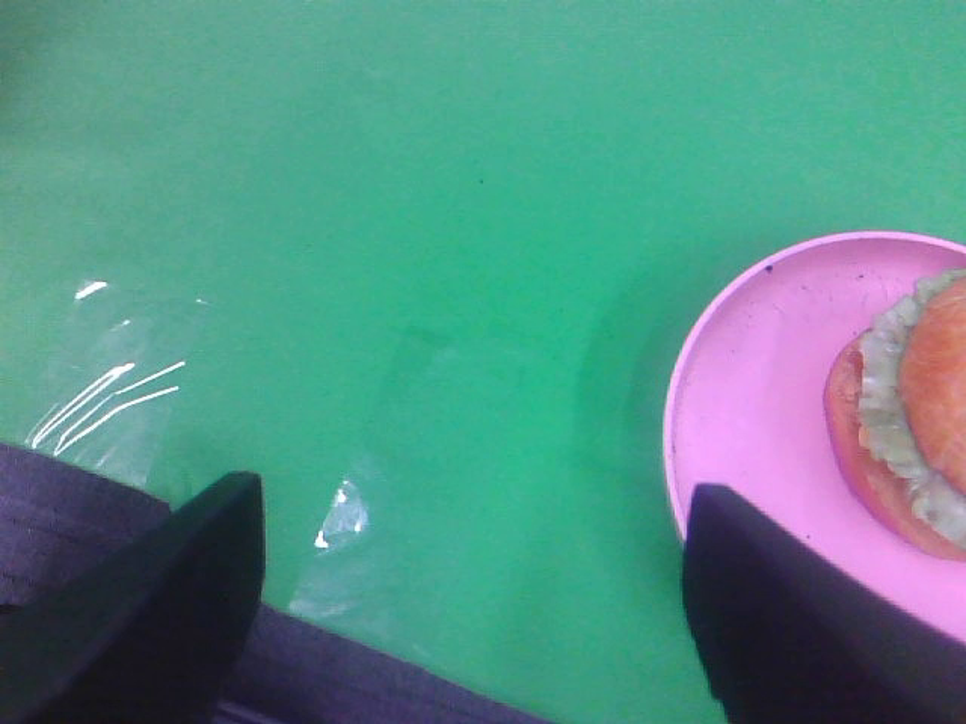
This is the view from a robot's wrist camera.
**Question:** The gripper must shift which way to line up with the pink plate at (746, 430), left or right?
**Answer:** right

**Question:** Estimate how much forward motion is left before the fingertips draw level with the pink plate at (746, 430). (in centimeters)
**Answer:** 18.3

